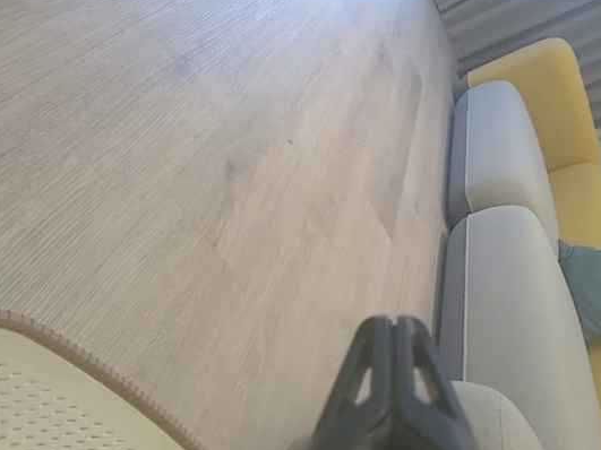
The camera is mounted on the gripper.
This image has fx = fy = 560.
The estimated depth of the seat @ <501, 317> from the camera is 1.4 metres.
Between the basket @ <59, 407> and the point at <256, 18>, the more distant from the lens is the point at <256, 18>.
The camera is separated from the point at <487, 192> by 1.9 metres.
